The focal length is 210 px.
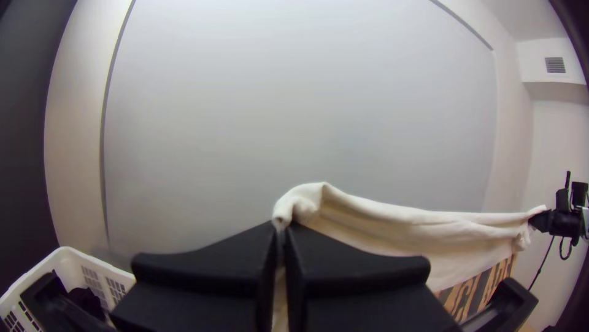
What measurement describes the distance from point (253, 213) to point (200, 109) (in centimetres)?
37.7

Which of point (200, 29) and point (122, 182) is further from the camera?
point (122, 182)

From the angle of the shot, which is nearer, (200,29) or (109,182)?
(200,29)

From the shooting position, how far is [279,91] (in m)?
0.619

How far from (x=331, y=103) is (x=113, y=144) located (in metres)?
0.802

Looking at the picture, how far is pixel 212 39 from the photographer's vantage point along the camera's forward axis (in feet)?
1.887

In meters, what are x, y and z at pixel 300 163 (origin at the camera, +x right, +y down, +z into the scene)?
(0.065, -0.020, 0.662)

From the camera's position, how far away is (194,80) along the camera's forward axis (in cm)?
59.9

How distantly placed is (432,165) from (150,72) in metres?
1.113

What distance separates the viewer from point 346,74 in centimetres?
61.5

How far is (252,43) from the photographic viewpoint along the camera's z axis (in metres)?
0.585

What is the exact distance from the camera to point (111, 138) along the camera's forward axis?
61.6cm

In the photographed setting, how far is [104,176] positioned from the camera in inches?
25.17

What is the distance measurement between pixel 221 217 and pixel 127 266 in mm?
573

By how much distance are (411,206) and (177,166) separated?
2.865ft

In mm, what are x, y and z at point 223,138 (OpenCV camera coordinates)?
(-174, -98, 638)

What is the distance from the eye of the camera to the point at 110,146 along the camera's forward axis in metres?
0.621

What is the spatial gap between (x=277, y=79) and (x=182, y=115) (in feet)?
1.057

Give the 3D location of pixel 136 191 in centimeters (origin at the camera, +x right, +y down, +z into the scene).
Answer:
(-53.1, 7.9, 65.5)

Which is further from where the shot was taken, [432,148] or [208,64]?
[432,148]

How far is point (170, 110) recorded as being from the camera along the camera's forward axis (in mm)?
613
